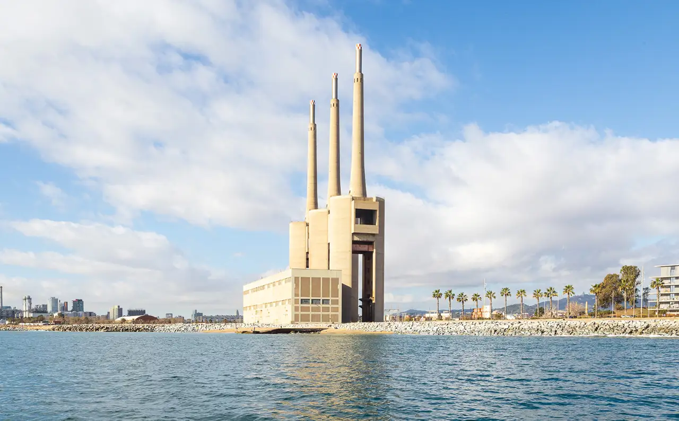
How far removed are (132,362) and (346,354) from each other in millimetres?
21670

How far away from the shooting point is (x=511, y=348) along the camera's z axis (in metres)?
71.6

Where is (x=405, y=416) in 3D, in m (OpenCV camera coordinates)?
(3.11, 9.79, 28.56)

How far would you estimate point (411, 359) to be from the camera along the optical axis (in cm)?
5759

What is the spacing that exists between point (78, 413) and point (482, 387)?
23.6 metres

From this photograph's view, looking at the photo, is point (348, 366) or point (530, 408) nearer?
point (530, 408)

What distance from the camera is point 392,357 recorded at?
5997 cm

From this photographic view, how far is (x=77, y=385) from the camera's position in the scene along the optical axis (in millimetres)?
41500

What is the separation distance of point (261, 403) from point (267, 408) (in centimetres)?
144

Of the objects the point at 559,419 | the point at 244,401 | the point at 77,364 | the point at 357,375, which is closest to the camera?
the point at 559,419

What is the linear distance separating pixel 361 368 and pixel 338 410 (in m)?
19.3

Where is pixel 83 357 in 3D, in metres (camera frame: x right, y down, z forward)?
(-29.45, 16.84, 69.06)

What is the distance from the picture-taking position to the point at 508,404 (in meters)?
32.0

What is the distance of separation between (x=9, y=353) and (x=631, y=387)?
247ft

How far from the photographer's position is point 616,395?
3466cm

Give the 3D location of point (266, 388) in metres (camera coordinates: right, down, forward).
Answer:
(-4.57, 11.20, 37.72)

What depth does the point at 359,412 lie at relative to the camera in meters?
29.4

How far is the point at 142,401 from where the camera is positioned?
33.4 m

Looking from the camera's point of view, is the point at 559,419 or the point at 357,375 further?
the point at 357,375

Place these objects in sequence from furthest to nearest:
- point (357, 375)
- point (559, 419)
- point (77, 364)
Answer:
point (77, 364), point (357, 375), point (559, 419)

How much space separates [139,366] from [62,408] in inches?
934

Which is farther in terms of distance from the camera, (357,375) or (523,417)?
(357,375)

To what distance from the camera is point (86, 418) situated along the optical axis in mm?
28969
